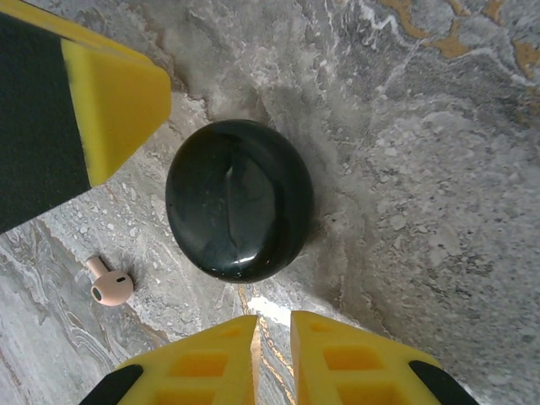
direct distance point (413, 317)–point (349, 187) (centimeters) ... 4.0
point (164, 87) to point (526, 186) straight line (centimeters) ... 9.8
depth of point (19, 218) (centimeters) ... 8.0
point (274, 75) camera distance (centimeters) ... 10.1
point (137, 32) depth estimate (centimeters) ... 12.8
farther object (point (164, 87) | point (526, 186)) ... point (164, 87)
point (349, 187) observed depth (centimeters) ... 9.4
